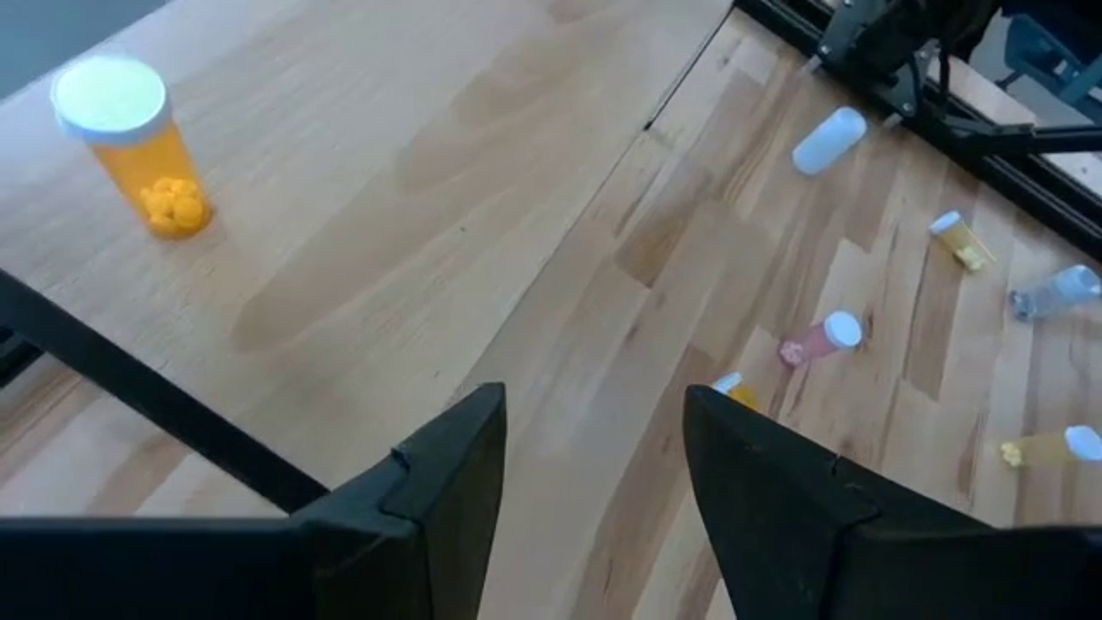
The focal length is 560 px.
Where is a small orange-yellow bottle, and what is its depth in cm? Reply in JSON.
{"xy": [109, 93], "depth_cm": 14.9}
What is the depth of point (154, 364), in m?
0.183
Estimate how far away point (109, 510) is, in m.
0.283
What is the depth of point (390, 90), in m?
0.250
